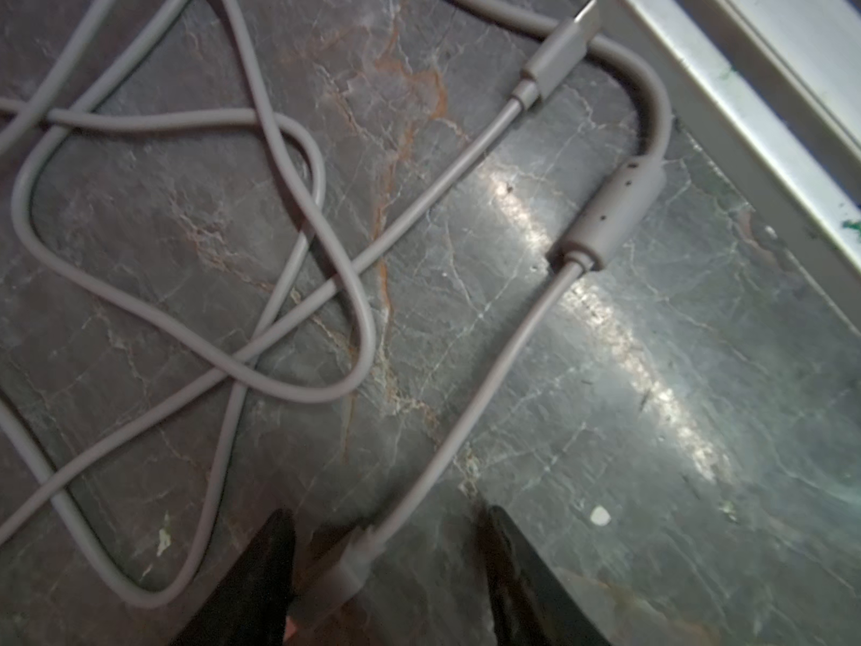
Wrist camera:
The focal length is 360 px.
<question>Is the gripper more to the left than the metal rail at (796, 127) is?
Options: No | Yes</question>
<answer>Yes</answer>
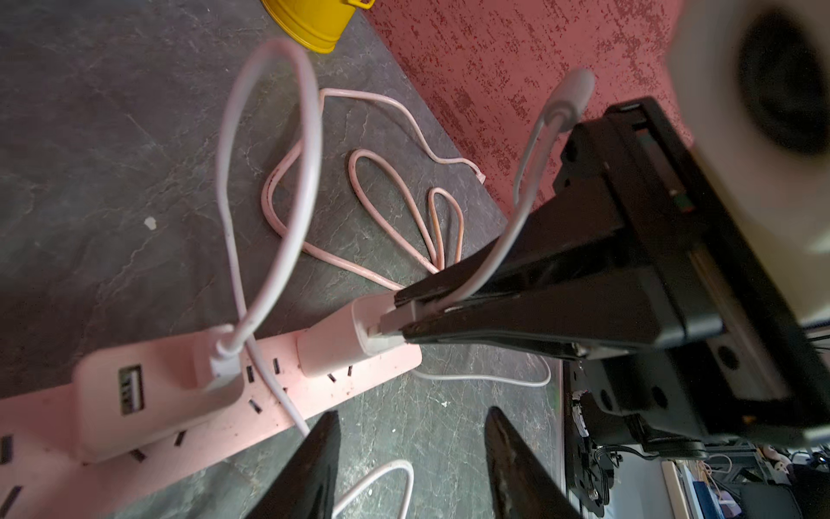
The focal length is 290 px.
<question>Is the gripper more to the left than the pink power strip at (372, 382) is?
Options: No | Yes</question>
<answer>No</answer>
